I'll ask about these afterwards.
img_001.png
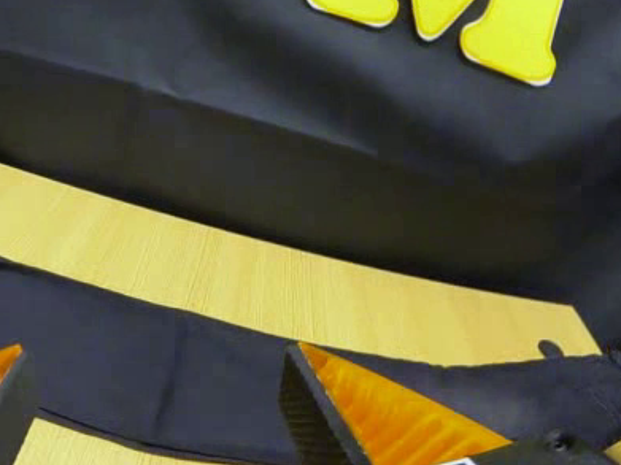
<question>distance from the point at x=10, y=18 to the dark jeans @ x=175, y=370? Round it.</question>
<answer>A straight line from the point at x=10, y=18 to the dark jeans @ x=175, y=370 would be 51 cm long.</answer>
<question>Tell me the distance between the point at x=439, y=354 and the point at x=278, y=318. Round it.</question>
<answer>The point at x=439, y=354 and the point at x=278, y=318 are 21 cm apart.</answer>
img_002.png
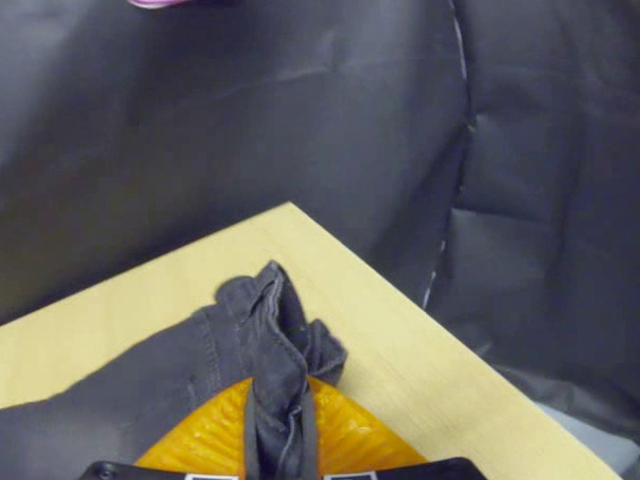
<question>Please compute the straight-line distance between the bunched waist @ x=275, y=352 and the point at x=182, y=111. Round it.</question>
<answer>From the bunched waist @ x=275, y=352 to the point at x=182, y=111 it is 38 cm.</answer>
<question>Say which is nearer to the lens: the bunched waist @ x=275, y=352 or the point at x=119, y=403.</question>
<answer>Looking at the bunched waist @ x=275, y=352 and the point at x=119, y=403, the camera sits closer to the bunched waist @ x=275, y=352.</answer>
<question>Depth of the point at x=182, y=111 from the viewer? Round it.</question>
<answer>The point at x=182, y=111 appears at a camera distance of 38 cm.</answer>
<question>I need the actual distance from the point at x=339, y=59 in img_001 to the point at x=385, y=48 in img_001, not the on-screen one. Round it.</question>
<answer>A straight line from the point at x=339, y=59 in img_001 to the point at x=385, y=48 in img_001 would be 6 cm long.</answer>
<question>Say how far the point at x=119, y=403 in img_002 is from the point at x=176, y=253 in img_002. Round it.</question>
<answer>The actual distance between the point at x=119, y=403 in img_002 and the point at x=176, y=253 in img_002 is close to 27 cm.</answer>
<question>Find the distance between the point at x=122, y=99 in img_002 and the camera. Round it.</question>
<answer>By my estimate, the point at x=122, y=99 in img_002 is 33 cm from the camera.</answer>
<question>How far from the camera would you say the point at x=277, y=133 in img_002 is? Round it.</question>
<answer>The estimated depth of the point at x=277, y=133 in img_002 from the camera is 46 cm.</answer>
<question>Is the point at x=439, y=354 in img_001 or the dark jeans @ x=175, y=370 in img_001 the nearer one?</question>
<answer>In the depth comparison of the point at x=439, y=354 in img_001 and the dark jeans @ x=175, y=370 in img_001, the closer one is the dark jeans @ x=175, y=370 in img_001.</answer>
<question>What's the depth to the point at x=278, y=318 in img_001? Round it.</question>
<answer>Measured from the camera, the point at x=278, y=318 in img_001 is 57 cm away.</answer>
